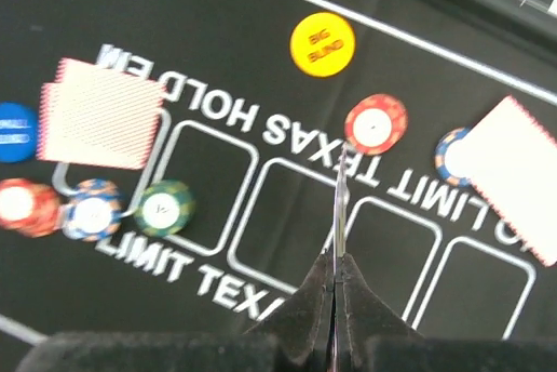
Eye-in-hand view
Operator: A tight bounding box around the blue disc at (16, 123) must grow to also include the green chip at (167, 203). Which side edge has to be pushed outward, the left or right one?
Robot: right
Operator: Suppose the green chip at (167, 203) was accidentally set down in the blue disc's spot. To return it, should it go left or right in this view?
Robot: right
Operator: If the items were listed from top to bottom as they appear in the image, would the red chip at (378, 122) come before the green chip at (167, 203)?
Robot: yes
